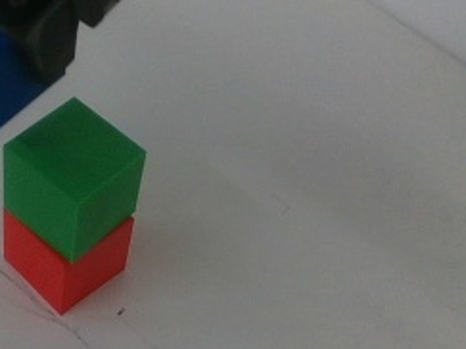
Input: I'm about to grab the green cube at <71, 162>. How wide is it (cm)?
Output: 6.8cm
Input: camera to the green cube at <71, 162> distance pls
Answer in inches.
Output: 16.3in
